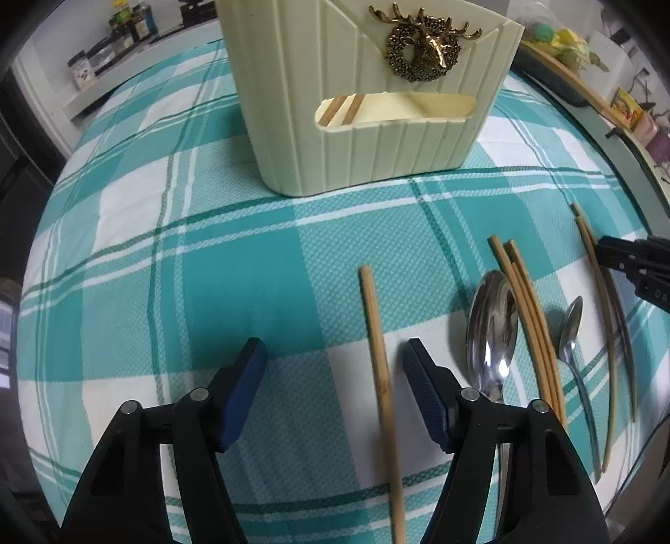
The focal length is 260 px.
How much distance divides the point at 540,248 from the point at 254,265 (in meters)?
0.193

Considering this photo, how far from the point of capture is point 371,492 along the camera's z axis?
9.1 cm

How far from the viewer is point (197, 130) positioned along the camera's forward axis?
0.618ft

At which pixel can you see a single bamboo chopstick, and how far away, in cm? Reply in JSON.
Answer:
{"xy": [377, 359], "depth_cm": 11.6}

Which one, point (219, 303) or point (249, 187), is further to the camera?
point (249, 187)

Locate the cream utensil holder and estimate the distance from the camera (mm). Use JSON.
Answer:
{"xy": [377, 138], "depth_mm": 123}

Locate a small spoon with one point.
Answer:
(571, 330)

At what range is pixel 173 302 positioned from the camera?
127 mm

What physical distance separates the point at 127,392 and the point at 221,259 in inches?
4.03

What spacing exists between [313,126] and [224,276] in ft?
0.296

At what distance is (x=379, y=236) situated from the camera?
0.466 ft

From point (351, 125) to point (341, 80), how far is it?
29 mm

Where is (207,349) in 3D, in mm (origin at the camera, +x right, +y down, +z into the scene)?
(-65, 37, 119)

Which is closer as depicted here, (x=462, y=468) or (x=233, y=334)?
(x=462, y=468)

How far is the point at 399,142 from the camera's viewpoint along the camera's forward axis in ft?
0.424

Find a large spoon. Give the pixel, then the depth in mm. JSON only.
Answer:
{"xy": [492, 330], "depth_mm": 98}

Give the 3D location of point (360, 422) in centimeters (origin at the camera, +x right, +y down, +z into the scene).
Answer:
(1.3, 6.7, 10.6)

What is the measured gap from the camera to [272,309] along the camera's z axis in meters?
0.127

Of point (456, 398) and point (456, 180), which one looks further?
point (456, 180)

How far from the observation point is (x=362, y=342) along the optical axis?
4.75 inches

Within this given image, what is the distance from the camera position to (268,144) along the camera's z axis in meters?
0.116
